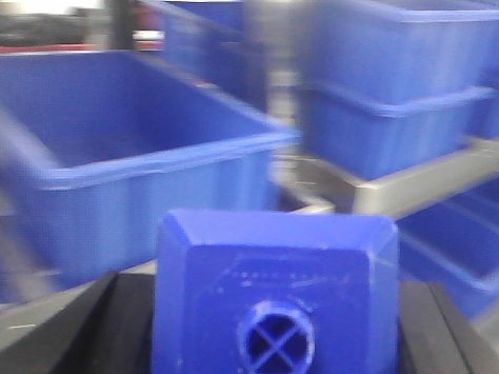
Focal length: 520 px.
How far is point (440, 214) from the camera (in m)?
1.797
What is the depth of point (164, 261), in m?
0.097
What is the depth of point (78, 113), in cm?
110.0
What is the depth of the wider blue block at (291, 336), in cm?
9.6
